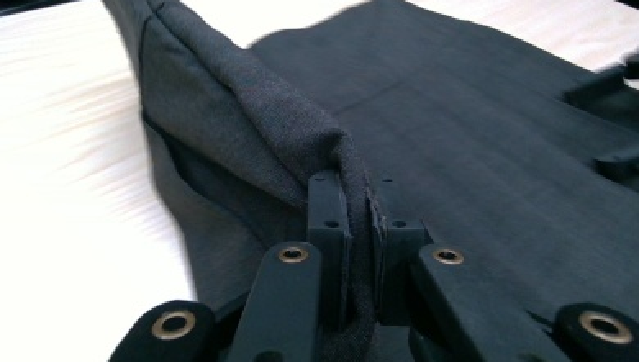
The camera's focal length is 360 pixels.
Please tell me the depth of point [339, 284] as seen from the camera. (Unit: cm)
8.2 cm.
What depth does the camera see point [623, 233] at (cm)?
21.6 cm.
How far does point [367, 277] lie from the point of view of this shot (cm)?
9.0 cm.
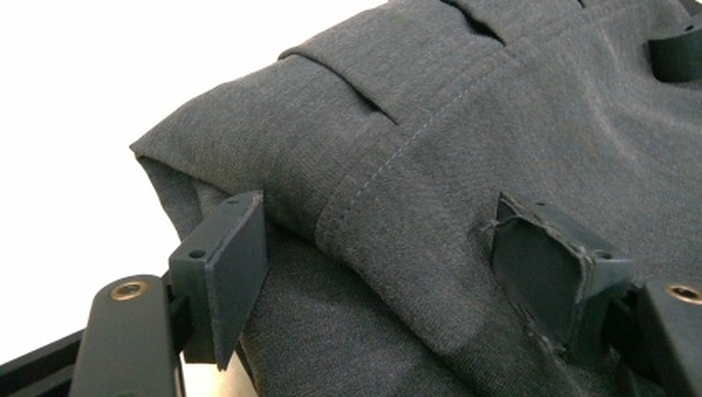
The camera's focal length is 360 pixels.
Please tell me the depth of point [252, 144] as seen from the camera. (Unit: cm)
11.4 cm.
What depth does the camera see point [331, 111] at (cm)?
11.7 cm.
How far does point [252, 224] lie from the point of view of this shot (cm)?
8.9 cm.
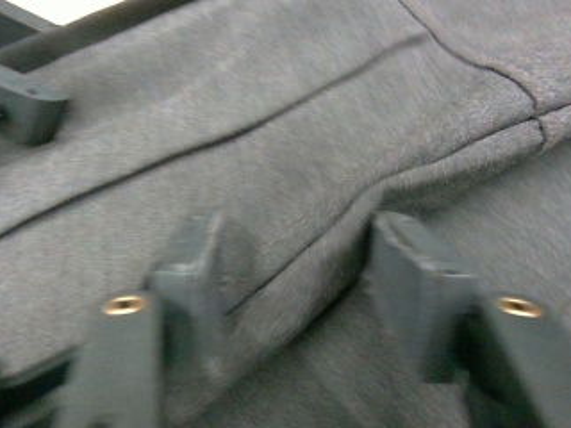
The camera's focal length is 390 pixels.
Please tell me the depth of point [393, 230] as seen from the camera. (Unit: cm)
8.9 cm.
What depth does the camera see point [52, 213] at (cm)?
11.6 cm.
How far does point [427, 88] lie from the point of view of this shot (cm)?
13.9 cm.
